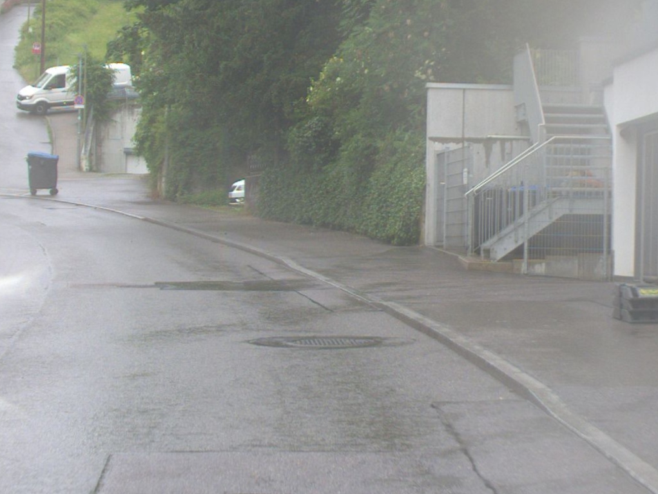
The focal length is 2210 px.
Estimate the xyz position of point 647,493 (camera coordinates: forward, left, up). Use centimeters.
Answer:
(1025, -148, -113)

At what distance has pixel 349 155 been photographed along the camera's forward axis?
47290mm

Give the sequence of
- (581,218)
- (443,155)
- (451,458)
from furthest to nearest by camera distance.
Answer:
(443,155), (581,218), (451,458)

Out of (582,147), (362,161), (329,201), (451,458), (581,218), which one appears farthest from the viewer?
(329,201)

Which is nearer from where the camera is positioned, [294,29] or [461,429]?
[461,429]

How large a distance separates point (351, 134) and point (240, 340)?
2760 cm

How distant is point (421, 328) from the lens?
21.4 meters

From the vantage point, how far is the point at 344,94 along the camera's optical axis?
44.7m

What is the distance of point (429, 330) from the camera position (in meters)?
20.6

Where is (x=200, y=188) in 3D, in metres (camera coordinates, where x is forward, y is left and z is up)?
(67.33, 3.91, 1.76)

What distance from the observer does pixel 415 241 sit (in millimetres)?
39165

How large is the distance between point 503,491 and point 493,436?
1.98 m

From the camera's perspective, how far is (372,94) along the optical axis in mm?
44987

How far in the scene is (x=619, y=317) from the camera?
69.4 ft

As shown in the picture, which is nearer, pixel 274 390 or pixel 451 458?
pixel 451 458

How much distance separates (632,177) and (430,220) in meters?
6.45

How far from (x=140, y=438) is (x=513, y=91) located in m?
26.3

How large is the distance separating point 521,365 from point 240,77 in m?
34.0

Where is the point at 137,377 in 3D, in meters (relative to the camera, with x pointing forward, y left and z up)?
(16.08, 1.39, -0.94)

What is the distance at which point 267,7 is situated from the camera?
161 ft

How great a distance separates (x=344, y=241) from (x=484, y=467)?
29317 millimetres

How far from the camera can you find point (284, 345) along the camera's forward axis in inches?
753
